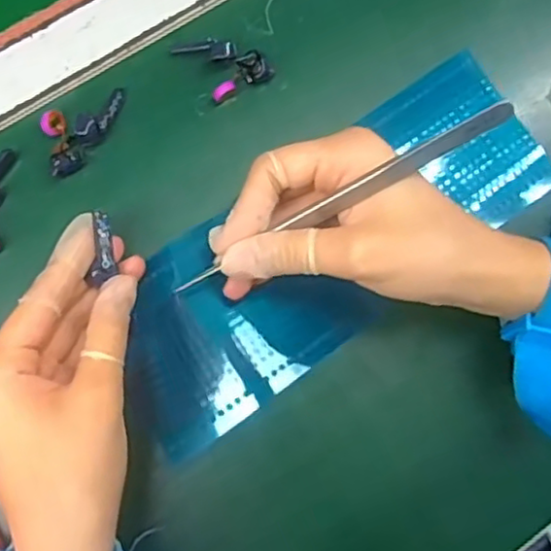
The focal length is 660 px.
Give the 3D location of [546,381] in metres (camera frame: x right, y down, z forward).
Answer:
(0.112, 0.042, 0.293)

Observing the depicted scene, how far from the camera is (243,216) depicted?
27.1 cm

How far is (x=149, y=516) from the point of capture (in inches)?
11.89

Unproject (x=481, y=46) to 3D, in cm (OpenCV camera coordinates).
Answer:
(10.9, -12.4, 34.7)

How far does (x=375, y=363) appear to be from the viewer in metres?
0.324

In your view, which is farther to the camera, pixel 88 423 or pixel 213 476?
pixel 213 476

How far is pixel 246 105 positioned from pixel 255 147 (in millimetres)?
23

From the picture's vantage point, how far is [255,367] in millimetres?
328

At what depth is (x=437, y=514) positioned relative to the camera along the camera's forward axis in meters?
0.320

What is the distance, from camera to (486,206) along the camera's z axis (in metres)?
0.334

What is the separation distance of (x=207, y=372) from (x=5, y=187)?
0.134 metres

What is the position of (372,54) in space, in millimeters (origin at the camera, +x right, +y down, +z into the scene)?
(51, -118, 342)

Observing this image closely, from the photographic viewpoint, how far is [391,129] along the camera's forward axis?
33.9 cm

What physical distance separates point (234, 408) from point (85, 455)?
0.090m

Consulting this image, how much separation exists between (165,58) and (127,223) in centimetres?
8.8

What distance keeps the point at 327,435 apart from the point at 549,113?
0.662ft

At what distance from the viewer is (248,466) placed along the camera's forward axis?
12.47 inches

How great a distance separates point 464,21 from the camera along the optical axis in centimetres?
34.7
